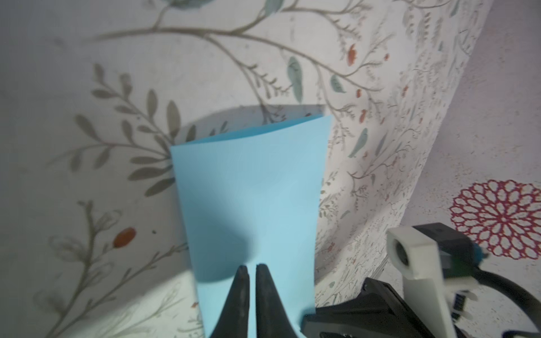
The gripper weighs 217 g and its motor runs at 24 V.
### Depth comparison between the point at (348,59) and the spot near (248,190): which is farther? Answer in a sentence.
It would be the point at (348,59).

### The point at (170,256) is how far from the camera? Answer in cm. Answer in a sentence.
The camera is 8.3 centimetres from the point at (170,256).

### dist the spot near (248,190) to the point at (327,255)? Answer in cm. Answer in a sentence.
My estimate is 17.3 centimetres.

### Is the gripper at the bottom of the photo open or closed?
Closed or nearly closed

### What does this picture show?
A flat, light blue item lies on a pale surface printed with leafy branches, with black gripper fingers at the bottom edge and black and white equipment at the lower right.

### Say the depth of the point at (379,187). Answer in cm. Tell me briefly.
About 27.3 centimetres.

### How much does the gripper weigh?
217 g

